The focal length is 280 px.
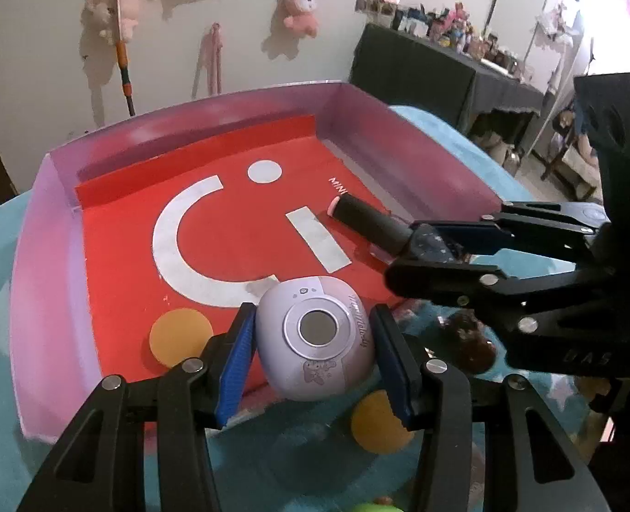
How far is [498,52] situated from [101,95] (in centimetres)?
215.3

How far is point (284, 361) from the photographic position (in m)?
0.09

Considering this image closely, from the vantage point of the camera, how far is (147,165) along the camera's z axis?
21.0cm

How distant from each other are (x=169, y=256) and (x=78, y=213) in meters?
0.11

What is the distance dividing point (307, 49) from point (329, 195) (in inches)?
48.69

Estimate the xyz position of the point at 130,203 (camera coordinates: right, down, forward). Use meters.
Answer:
(-0.163, -0.044, 0.210)

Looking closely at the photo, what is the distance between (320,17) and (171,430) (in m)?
1.45

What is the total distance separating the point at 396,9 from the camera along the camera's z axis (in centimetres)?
97.9

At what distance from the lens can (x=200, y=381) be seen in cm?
7.2

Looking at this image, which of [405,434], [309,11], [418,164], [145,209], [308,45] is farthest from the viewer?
[308,45]

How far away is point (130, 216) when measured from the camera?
0.20 m

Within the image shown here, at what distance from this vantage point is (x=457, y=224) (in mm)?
140

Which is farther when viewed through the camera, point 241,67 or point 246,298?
point 241,67

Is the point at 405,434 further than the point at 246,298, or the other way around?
the point at 246,298

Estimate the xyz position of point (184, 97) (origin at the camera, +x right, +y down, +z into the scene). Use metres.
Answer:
(-0.552, -0.661, 0.975)

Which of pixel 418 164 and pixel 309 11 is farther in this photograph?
pixel 309 11

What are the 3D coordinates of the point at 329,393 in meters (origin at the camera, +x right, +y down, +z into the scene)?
(0.005, 0.049, 0.093)

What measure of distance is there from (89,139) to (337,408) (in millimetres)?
274

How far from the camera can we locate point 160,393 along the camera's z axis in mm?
63

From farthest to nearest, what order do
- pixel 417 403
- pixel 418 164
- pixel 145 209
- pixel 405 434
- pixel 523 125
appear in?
1. pixel 523 125
2. pixel 418 164
3. pixel 145 209
4. pixel 405 434
5. pixel 417 403

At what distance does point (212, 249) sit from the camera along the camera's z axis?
20.0 cm

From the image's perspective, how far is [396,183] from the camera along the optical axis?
0.27 meters

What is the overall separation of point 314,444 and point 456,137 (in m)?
0.45
